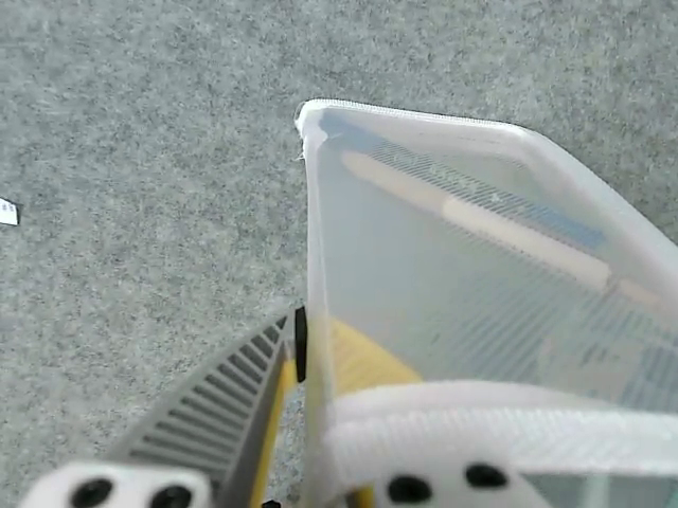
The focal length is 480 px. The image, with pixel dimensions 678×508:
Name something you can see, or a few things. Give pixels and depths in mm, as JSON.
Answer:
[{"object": "stowed pen", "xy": [498, 228], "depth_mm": 230}]

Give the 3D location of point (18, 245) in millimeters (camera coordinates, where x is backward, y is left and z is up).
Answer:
(-248, 158, 1)

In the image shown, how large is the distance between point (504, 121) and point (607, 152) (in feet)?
0.20

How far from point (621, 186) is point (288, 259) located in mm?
185

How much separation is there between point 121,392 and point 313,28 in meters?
0.21

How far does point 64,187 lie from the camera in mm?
246

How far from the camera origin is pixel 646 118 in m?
0.26

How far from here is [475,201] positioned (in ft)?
0.79

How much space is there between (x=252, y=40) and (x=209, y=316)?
0.473ft

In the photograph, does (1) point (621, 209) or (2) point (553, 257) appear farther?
(1) point (621, 209)

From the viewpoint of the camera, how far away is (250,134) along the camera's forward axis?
0.25 meters

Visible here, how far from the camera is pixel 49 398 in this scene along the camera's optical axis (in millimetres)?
258

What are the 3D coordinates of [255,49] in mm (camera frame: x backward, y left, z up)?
(-243, 36, 100)

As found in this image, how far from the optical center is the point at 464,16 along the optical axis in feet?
0.81

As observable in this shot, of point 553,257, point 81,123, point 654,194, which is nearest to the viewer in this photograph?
point 553,257

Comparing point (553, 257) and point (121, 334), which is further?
point (121, 334)

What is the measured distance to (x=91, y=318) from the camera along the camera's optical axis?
0.25 m

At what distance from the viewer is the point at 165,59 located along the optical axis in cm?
24.1
